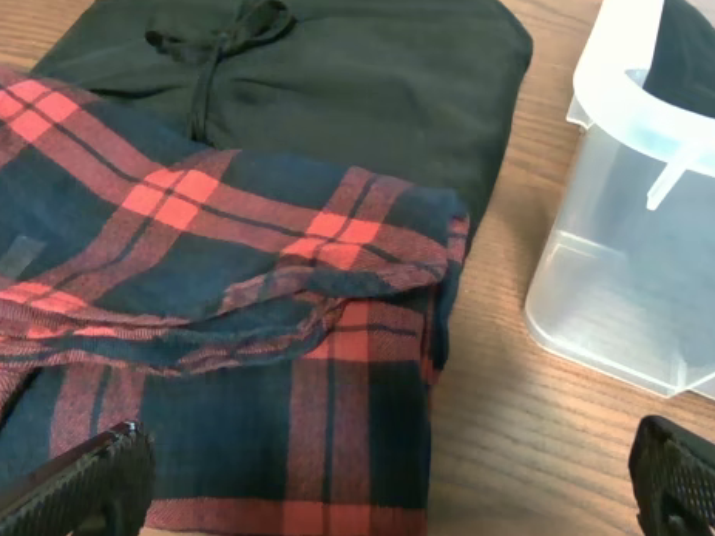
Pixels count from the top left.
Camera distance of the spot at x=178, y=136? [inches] The camera is separated from the spot at x=178, y=136 by 9.5 in.
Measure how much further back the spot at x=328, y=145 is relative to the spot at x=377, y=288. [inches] Subtracting the depth of the spot at x=377, y=288 from that of the spot at x=328, y=145 gives 2.3 in.
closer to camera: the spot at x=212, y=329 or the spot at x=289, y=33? Of the spot at x=289, y=33 and the spot at x=212, y=329, the one nearer the lens is the spot at x=212, y=329.
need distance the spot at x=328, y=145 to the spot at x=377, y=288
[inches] distance from the spot at x=328, y=145 to the spot at x=377, y=288 is roughly 3.6 in
